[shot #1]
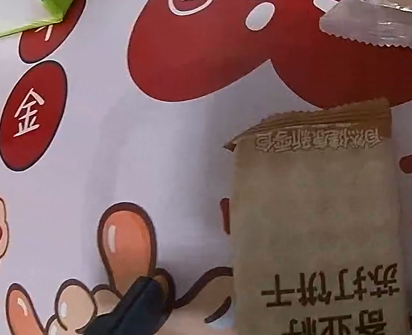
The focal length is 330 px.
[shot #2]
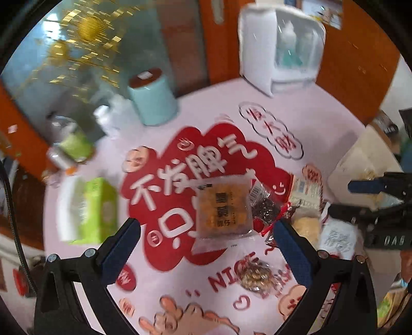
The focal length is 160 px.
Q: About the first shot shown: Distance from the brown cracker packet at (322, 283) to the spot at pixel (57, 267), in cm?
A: 11.2 cm
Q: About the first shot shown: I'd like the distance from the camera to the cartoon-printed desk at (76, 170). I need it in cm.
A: 14.4 cm
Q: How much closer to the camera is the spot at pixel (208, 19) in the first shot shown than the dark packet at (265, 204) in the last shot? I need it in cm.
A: 11.1 cm
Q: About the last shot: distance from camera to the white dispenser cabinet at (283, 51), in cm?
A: 30.0 cm
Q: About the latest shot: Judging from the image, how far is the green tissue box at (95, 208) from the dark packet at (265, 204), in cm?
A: 30.3 cm
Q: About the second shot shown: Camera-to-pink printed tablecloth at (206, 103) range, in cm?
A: 42.8 cm
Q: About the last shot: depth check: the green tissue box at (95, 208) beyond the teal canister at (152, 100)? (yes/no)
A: No
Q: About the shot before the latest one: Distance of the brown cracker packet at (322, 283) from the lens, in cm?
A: 9.3 cm
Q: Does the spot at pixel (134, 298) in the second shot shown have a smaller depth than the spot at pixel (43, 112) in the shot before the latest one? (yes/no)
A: No
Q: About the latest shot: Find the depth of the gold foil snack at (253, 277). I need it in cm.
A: 19.1 cm
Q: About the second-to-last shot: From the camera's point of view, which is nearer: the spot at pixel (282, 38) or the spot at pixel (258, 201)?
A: The spot at pixel (258, 201)
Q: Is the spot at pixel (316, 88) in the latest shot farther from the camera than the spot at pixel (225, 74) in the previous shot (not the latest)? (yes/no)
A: Yes
